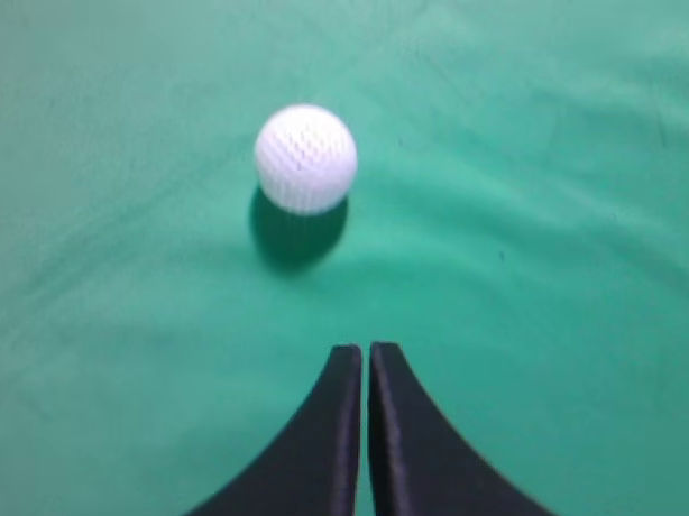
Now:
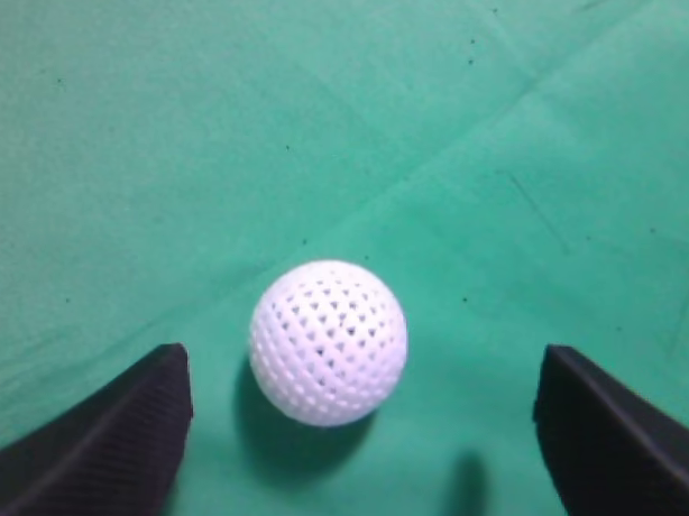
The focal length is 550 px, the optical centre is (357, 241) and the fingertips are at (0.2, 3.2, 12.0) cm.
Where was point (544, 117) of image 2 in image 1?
[445, 16]
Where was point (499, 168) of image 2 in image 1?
[417, 52]
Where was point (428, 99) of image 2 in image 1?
[365, 10]
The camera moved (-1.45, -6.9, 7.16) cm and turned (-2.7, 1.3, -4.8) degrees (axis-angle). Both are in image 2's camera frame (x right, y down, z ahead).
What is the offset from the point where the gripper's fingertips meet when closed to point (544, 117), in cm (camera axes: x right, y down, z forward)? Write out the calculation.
Match in image 1: (445, 16)
Lens distortion: small
Corrected for the turn = (445, 16) rotated by (2.7, -1.3, 4.8) degrees = (454, -6)
Parallax in y = -6 - 117 = -123 px
Pixels from centre = -6 - 241 = -247 px
Depth = (focal length * move down - pixels from centre * move ahead) / parallax = (550 * (-6.9) - (-247) * 7.16) / (-123) = (-3795 - (-1768.52)) / (-123) = -2026.48 / (-123) = 16.5 cm
Right of the camera = (x - centre x) * depth / focal length = (544 - 357) * 16.5 / 550 = 5.6 cm
Down from the camera = (y - centre y) * depth / focal length = (117 - 241) * 16.5 / 550 = -3.7 cm
Offset = (right, down, depth) - fingertips = (5.6, -3.7, 16.5) - (0.2, 3.2, 12.0) = (5.4, -6.9, 4.5) cm
Is that point where the fingertips would close? no
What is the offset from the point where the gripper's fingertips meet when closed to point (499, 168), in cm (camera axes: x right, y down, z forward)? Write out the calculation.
Match in image 1: (417, 52)
Lens distortion: small
Corrected for the turn = (417, 52) rotated by (2.7, -1.3, 4.8) degrees = (422, 28)
Parallax in y = 28 - 168 = -140 px
Pixels from centre = 28 - 241 = -213 px
Depth = (focal length * move down - pixels from centre * move ahead) / parallax = (550 * (-6.9) - (-213) * 7.16) / (-140) = (-3795 - (-1525.08)) / (-140) = -2269.92 / (-140) = 16.2 cm
Right of the camera = (x - centre x) * depth / focal length = (499 - 357) * 16.2 / 550 = 4.2 cm
Down from the camera = (y - centre y) * depth / focal length = (168 - 241) * 16.2 / 550 = -2.2 cm
Offset = (right, down, depth) - fingertips = (4.2, -2.2, 16.2) - (0.2, 3.2, 12.0) = (4.0, -5.4, 4.2) cm
Is that point where the fingertips would close? no
